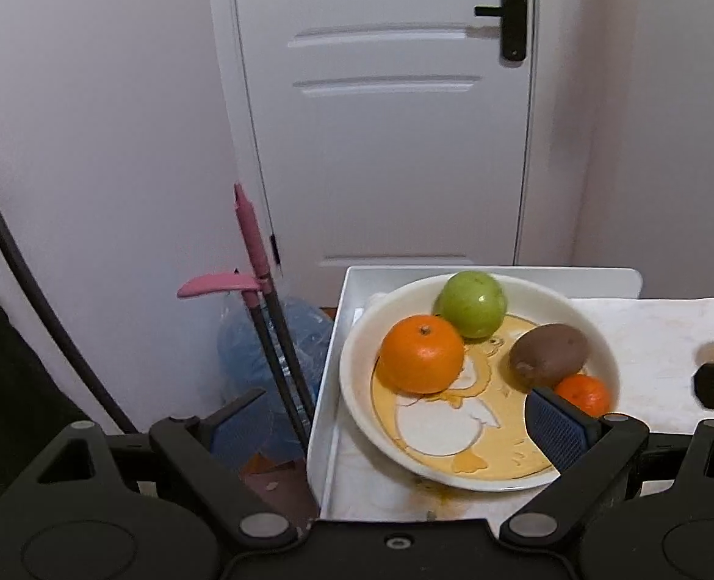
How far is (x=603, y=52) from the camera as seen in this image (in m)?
0.933

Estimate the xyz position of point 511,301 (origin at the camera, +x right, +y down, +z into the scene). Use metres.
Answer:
(0.129, 0.010, 0.368)

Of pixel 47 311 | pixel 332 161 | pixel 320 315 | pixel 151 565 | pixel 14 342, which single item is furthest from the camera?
pixel 332 161

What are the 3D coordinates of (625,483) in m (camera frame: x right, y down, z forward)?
(0.053, 0.039, 0.074)

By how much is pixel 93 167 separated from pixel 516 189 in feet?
3.498

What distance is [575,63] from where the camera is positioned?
97.6cm

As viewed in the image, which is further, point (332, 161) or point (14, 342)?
point (332, 161)

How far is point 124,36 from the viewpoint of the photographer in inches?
26.48

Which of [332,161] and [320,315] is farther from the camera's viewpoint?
[332,161]

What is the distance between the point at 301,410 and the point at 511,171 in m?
0.848

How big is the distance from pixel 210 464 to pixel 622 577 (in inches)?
2.85

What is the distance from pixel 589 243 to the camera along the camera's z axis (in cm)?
117.8

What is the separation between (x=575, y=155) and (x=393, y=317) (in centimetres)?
104.4

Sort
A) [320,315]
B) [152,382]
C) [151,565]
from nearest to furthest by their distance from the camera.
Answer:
[151,565], [152,382], [320,315]

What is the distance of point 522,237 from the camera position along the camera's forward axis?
1.320 metres

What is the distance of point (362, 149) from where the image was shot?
1.207 metres

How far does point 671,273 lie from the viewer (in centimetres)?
72.9

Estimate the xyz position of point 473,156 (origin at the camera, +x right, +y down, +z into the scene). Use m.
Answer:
(0.314, -0.366, 1.181)

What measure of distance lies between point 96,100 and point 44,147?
0.505 ft

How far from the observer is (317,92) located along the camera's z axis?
112.3cm

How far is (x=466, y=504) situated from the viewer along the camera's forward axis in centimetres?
24.9

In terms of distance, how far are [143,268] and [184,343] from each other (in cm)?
23.0

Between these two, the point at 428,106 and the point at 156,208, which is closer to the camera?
the point at 156,208
